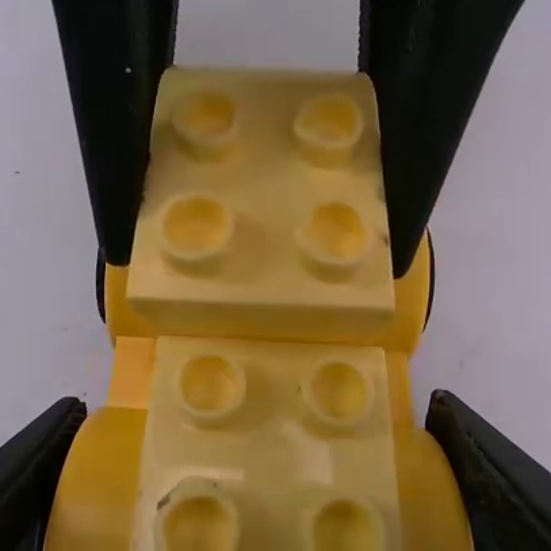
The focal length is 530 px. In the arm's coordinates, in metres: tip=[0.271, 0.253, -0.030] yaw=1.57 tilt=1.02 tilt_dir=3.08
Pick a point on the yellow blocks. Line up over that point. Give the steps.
Yellow blocks: pixel (266, 201)
Spot straight below the gripper: (251, 426)
Error right in the picture ≈ -0.001 m
Error up in the picture ≈ 0.020 m
Picture right, in the arm's axes = (cos(yaw), sin(yaw)) = (cos(1.57), sin(1.57)) = (0.001, 1.000)
Picture up, in the arm's axes = (-sin(yaw), cos(yaw)) = (-1.000, 0.001)
Move = error right · picture right + error up · picture up = -0.001 · (0.001, 1.000) + 0.020 · (-1.000, 0.001) = (-0.020, -0.001) m
Target = tip + move = (0.271, 0.253) + (-0.020, -0.001) = (0.251, 0.252) m
Length of the move = √((-0.020)² + (-0.001)²) = 0.02002 m
Lined up before the move (within 0.02 m)? 0.02002 ≥ 0.02, so no
